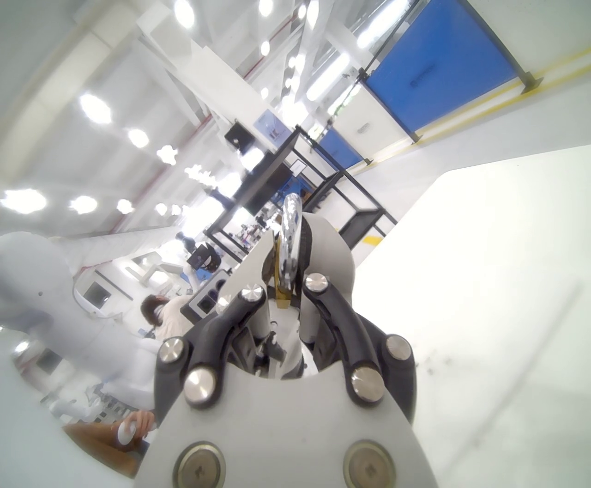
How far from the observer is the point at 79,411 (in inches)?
80.00

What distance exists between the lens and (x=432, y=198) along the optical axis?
578mm

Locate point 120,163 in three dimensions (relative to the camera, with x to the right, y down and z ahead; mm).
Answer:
(-2824, -1141, 3525)

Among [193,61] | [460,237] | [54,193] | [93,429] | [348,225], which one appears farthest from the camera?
[54,193]

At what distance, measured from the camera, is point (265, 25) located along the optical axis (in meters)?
3.356

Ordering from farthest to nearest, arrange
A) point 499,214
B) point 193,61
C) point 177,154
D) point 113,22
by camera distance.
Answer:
point 177,154 → point 193,61 → point 113,22 → point 499,214

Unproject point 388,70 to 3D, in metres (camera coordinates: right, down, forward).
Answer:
(1.050, -1.777, 2.353)

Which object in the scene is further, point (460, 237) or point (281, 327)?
point (460, 237)

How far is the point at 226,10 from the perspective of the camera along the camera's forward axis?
8.954 feet

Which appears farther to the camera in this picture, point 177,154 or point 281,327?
point 177,154

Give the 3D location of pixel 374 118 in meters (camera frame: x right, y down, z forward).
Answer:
(1.136, -1.599, 3.048)

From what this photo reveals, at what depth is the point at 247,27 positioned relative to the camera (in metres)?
3.169

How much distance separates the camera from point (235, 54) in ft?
11.249

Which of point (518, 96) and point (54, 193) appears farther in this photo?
point (54, 193)

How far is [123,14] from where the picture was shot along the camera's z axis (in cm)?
188.4

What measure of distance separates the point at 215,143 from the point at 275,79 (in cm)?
181.1

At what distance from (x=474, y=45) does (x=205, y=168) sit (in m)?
4.904

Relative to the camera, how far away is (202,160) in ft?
16.434

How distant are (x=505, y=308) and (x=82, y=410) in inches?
137.27

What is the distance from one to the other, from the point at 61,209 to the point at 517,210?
15.828 feet

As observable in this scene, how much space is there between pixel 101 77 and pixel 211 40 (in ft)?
4.934

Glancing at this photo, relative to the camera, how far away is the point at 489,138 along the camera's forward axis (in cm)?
161.0

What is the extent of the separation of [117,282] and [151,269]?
0.705m
